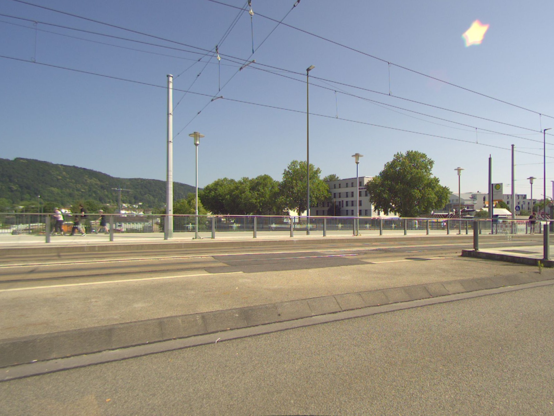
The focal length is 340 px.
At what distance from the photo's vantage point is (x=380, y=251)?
1086cm

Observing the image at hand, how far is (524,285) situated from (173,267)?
7.45 metres

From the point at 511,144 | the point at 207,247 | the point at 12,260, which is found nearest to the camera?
the point at 12,260

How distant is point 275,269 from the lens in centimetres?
736

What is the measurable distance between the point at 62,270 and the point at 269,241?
792 cm

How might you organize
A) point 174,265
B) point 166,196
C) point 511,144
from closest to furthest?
point 174,265 → point 166,196 → point 511,144

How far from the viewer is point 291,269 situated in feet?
24.2

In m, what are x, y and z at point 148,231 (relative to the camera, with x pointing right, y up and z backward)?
(-8.68, -1.56, -23.83)

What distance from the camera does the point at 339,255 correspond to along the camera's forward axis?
990 cm

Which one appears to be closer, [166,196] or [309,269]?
[309,269]

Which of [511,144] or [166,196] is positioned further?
[511,144]

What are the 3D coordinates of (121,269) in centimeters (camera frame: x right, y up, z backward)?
(-321, -123, -729)

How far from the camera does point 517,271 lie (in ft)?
24.7

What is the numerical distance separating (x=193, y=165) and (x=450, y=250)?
427 inches

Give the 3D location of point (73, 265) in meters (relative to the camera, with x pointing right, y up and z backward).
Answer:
(-4.51, -1.23, -7.92)

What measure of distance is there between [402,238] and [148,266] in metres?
13.2

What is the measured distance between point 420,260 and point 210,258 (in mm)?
5663

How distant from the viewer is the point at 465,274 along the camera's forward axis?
6.96m

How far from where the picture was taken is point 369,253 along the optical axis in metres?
10.3

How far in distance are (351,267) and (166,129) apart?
17278 mm

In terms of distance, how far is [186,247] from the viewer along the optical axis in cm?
1202

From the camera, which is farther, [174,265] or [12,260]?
[12,260]

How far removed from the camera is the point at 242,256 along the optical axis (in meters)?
9.63
